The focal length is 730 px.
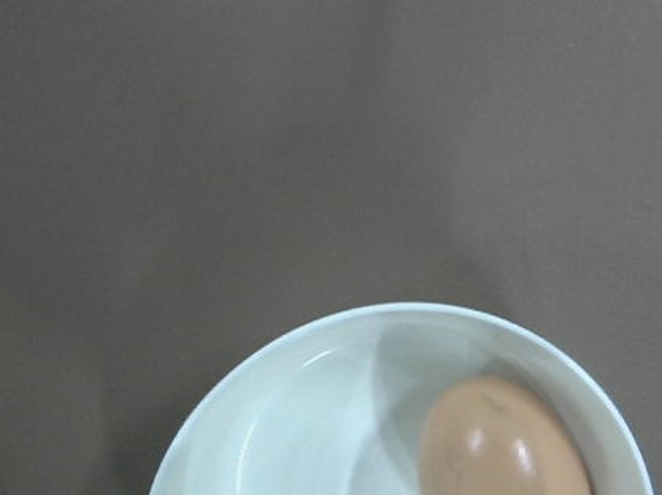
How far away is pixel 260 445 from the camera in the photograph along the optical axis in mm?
211

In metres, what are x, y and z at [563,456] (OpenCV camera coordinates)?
(0.058, 0.052, 0.182)

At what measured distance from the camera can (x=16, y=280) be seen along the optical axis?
8.29 inches

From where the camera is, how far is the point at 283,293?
8.36 inches

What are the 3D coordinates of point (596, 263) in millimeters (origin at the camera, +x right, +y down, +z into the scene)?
(79, 5, 215)

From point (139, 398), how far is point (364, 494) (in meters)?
0.07

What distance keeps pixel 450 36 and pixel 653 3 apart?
0.06m

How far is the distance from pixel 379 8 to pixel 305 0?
2.1 centimetres

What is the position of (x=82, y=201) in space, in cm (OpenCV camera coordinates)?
(-6.9, -1.3, 21.0)

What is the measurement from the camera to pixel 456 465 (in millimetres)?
183

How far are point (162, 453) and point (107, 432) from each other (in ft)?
0.05

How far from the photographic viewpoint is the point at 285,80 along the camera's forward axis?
0.21 metres

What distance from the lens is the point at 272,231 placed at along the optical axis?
21.1 cm

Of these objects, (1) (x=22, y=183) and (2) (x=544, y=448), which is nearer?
(2) (x=544, y=448)

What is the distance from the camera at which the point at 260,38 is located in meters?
0.21

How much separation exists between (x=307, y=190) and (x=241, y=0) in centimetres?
5.7

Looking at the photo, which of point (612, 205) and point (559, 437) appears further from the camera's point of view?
point (612, 205)

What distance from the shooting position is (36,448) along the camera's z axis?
214mm

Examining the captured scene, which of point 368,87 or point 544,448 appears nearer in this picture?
point 544,448

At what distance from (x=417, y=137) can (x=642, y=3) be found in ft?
0.26

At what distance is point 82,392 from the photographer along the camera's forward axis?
0.21 metres
